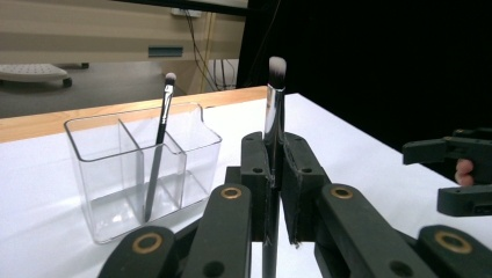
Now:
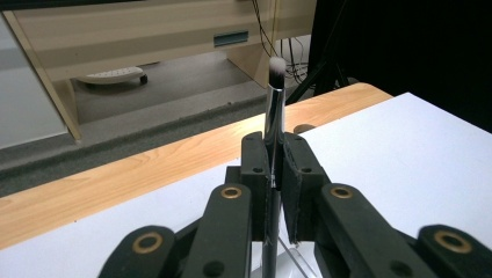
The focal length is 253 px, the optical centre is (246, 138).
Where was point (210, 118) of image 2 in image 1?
hidden
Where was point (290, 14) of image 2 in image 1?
[222, 38]
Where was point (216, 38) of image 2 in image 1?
[150, 49]
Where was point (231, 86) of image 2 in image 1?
hidden
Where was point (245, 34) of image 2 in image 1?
[180, 49]
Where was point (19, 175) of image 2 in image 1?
out of view
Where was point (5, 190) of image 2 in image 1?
out of view
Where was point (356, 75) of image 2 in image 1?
hidden
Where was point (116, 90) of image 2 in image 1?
[32, 90]
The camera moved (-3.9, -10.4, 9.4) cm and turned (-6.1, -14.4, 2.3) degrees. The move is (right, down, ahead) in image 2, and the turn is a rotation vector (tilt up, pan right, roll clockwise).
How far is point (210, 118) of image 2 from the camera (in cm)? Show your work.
Same point in image 1: hidden, so can't triangulate
Estimated depth: about 147.0 cm
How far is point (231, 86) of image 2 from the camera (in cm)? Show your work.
Same point in image 1: hidden, so can't triangulate
Estimated depth: about 176.4 cm
